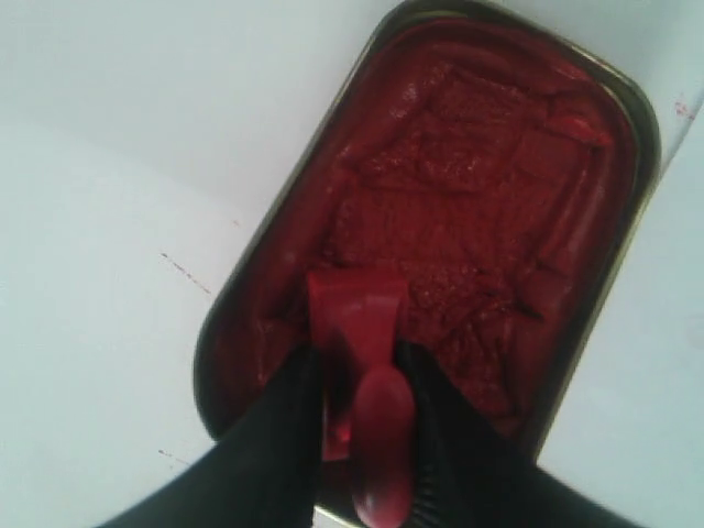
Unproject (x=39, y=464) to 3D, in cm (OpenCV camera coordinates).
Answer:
(-11.0, 8.0, 19.3)

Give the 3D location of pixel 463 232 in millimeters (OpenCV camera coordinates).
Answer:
(32, -2, 154)

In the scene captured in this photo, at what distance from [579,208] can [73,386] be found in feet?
0.57

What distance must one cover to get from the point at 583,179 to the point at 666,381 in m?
0.07

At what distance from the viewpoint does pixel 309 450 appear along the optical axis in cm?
8.0

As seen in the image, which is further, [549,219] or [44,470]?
[44,470]

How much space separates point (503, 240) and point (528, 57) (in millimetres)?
50

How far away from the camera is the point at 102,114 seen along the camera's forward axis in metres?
0.18

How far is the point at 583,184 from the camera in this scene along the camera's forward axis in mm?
149

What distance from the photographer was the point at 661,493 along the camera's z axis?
0.17 m

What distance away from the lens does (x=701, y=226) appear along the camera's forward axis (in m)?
0.17

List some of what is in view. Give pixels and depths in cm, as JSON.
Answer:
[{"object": "red oval ink tin", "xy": [462, 187], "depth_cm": 15.2}, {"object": "red stamp", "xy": [359, 329], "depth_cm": 10.8}]

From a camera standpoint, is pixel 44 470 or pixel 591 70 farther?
pixel 44 470

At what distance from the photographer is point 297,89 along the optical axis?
0.17 meters

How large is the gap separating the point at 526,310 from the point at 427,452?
0.281 feet

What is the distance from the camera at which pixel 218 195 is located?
6.88 inches

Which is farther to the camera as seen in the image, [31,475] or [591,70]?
[31,475]

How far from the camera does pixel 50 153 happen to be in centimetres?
18.4
